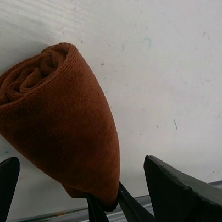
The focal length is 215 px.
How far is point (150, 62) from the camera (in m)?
0.256
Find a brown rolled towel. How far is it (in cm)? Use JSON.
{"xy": [58, 122], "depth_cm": 13.8}
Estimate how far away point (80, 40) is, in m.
0.197
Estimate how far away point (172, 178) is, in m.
0.100
